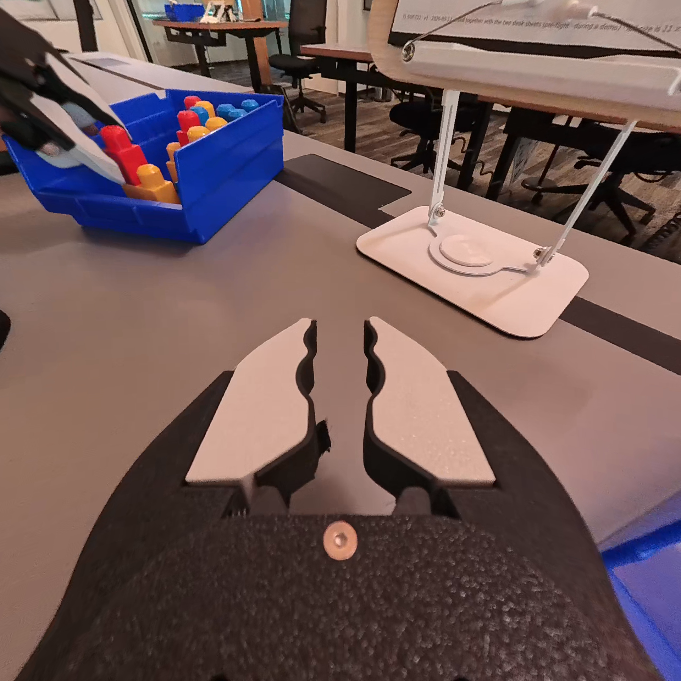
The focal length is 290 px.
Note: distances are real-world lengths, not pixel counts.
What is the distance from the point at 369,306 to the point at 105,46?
759.1cm

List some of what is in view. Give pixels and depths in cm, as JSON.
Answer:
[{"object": "board", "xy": [516, 66], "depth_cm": 19.3}, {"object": "grey table", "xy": [184, 294], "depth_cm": 29.1}, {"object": "black strip", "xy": [343, 184], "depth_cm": 47.6}, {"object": "bin", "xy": [228, 155], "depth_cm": 34.9}]

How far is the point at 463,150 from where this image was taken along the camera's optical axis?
2668 mm

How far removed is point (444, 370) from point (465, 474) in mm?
37

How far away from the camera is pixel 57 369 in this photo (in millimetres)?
229

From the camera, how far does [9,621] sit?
0.135m

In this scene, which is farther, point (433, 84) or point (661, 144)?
point (661, 144)

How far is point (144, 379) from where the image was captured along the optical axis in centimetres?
22.5

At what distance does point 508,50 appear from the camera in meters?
0.205

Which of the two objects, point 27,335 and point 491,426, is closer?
point 491,426

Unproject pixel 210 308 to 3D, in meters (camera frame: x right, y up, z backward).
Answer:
(-0.126, 0.032, -0.278)

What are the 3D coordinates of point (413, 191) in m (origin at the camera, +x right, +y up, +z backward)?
(0.116, 0.239, -0.458)

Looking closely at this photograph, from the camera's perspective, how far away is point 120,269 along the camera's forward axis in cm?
31.9

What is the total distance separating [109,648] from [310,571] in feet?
0.091

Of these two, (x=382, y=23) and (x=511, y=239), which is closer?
(x=382, y=23)

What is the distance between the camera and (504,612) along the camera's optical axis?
42 millimetres

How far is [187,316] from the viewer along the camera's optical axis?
0.886 feet

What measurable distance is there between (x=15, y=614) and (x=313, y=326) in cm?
20.0
